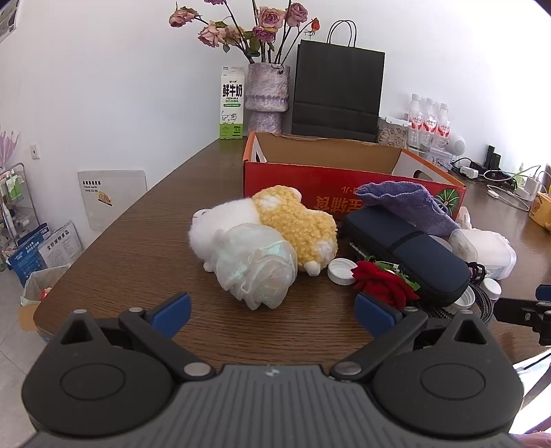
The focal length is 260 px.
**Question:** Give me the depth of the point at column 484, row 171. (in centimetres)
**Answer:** 71.8

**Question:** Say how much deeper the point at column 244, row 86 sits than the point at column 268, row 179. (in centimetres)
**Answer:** 39.5

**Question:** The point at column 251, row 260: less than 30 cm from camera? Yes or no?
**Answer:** Yes

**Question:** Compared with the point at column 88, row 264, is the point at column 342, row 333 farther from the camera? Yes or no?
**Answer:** No

